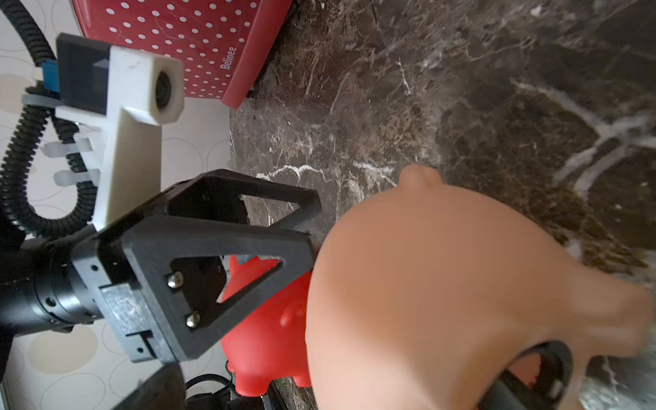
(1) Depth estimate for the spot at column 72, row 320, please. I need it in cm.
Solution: 17.6 centimeters
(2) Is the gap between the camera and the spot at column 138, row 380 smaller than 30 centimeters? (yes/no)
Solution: no
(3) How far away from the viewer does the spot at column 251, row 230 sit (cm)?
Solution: 14.1 centimeters
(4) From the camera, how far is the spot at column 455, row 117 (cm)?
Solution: 16.8 centimeters
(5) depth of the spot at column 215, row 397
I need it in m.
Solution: 0.465 meters
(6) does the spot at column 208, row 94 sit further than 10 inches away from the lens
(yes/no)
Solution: yes
